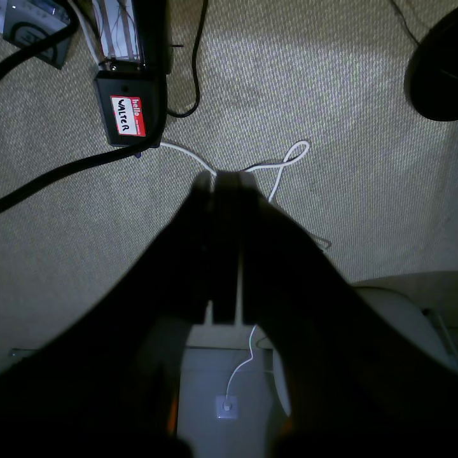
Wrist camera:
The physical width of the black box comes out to 107 millimeters.
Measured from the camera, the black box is 654 millimeters away.
